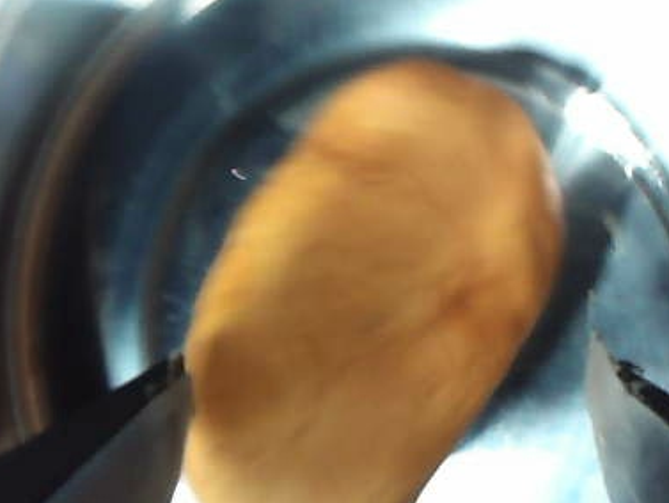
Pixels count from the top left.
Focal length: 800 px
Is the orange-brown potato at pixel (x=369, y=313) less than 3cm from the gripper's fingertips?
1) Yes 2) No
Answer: 1) Yes
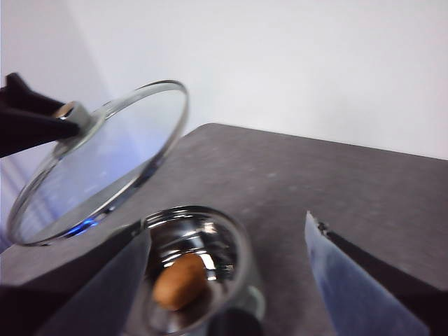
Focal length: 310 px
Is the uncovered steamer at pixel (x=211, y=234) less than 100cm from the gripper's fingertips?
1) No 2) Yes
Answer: 2) Yes
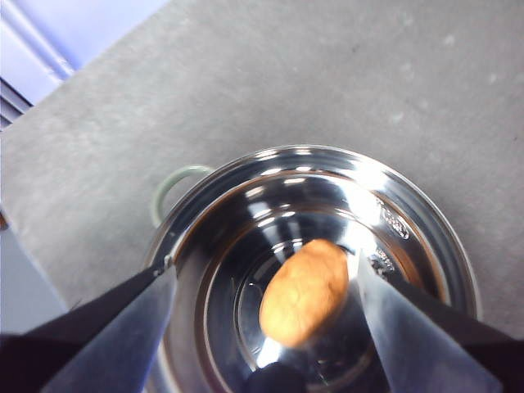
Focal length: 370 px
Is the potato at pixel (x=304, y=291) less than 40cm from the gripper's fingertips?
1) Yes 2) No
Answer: 1) Yes
